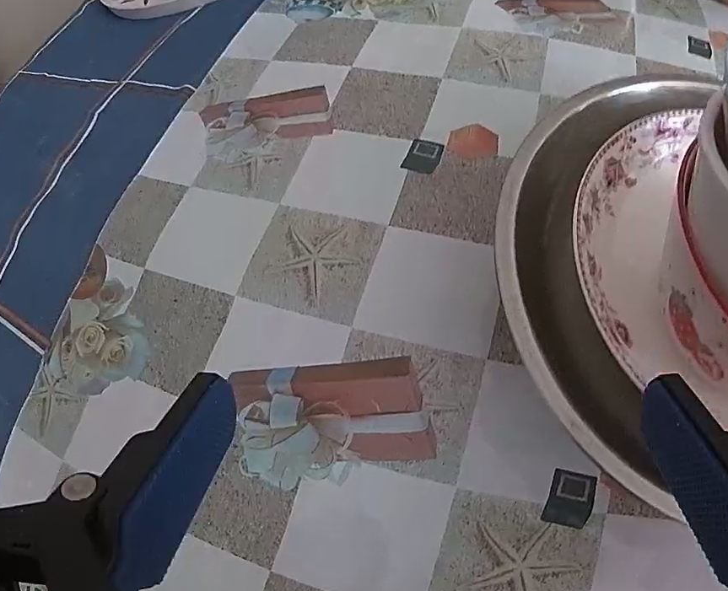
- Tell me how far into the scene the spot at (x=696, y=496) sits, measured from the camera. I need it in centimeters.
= 7.6
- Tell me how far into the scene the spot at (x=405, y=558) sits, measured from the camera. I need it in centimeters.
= 20.0
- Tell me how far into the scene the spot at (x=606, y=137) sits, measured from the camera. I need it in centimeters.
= 21.2
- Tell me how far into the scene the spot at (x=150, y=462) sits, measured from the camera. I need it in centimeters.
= 8.6
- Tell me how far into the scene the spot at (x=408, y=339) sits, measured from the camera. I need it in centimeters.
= 24.5
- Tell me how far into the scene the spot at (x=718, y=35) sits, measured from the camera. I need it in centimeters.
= 30.5
